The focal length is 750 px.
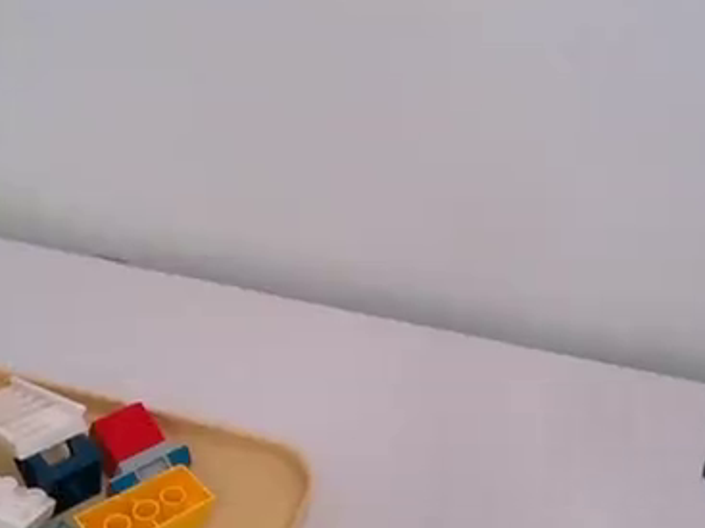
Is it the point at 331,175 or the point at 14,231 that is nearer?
the point at 331,175

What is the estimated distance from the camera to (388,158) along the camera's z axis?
0.58m

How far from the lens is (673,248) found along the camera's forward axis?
0.56 metres

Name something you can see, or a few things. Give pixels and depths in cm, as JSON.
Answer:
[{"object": "orange block", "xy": [146, 519], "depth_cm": 36.7}, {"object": "dark blue block", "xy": [66, 473], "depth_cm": 38.0}]

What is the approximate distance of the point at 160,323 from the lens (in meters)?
0.56

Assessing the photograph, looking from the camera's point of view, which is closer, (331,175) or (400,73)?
(400,73)

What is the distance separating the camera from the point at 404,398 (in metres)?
0.52

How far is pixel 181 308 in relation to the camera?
1.924ft

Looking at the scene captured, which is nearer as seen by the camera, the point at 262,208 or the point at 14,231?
the point at 262,208

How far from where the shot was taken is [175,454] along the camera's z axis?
421mm

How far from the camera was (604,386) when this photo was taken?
55.4 centimetres

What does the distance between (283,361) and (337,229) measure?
0.421 ft

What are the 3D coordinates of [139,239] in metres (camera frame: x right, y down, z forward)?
(-0.186, -0.021, 0.655)

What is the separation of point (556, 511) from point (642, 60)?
299 millimetres

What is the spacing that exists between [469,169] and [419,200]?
0.04 metres

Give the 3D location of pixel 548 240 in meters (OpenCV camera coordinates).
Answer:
(0.150, -0.017, 0.579)

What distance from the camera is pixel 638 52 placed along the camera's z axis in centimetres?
50.9

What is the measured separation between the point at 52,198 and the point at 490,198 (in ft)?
1.23
